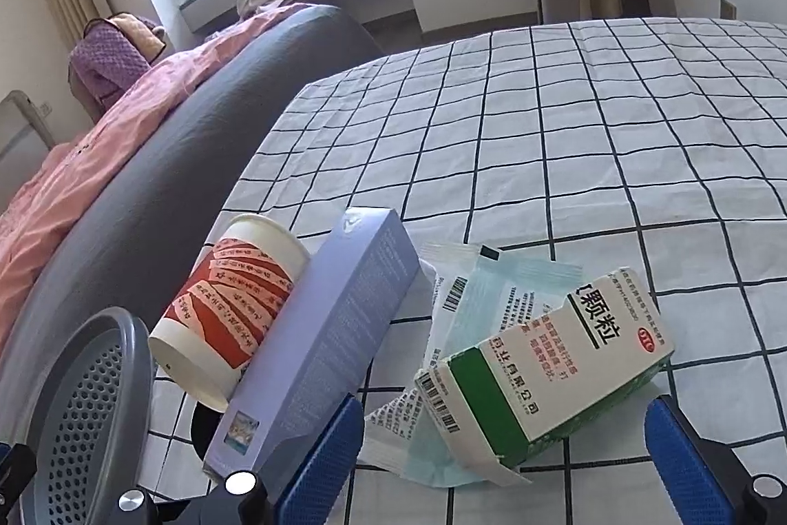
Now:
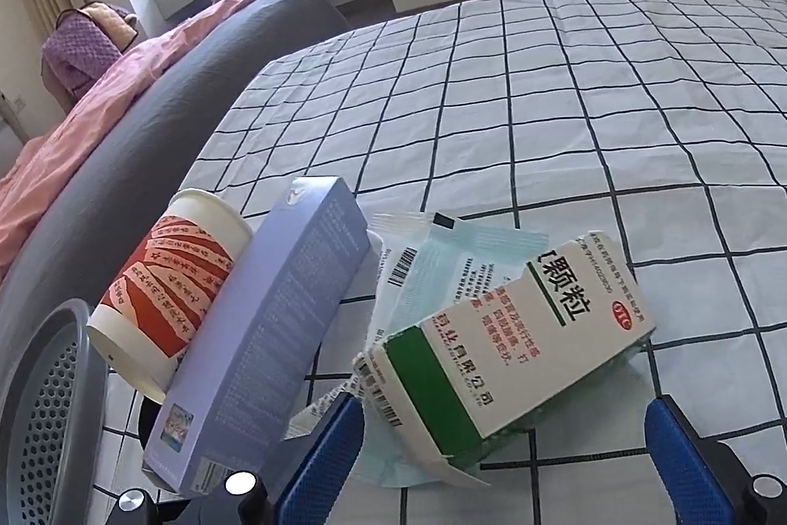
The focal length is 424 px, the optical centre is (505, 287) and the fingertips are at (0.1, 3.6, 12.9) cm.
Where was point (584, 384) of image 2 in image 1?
[613, 398]
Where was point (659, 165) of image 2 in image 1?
[681, 201]
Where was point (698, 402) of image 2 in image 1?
[710, 415]
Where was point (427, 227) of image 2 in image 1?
[474, 257]
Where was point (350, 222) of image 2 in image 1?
[401, 250]
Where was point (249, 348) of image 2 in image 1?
[313, 362]
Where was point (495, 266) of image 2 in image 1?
[535, 294]
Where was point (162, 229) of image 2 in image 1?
[225, 251]
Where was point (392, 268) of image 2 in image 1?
[445, 295]
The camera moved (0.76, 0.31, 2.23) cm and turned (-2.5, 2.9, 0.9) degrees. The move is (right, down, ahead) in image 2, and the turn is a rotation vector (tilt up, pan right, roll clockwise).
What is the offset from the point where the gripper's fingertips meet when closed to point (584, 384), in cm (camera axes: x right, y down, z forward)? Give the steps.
Same point in image 1: (613, 398)
Lens distortion: small
With the camera's turn undone = (613, 398) rotated by (2.5, -2.9, -0.9) degrees = (591, 376)
Shift in y = 376 - 384 = -8 px, too small to triangulate
Estimated depth ≈ 14.9 cm
Right of the camera ≈ 2.9 cm
Down from the camera ≈ 3.5 cm
From the fingertips = (right, down, depth) - fingertips = (2.9, 3.5, 14.9) - (0.1, 3.6, 12.9) = (2.8, -0.1, 2.0) cm
Between the fingers? no
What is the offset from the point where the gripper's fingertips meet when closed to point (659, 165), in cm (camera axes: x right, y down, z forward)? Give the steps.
Same point in image 1: (681, 201)
Lens distortion: too large to triangulate
Estimated depth ≈ 19.7 cm
Right of the camera ≈ 7.8 cm
Down from the camera ≈ -6.2 cm
From the fingertips = (right, down, depth) - fingertips = (7.8, -6.2, 19.7) - (0.1, 3.6, 12.9) = (7.7, -9.8, 6.8) cm
Between the fingers? no
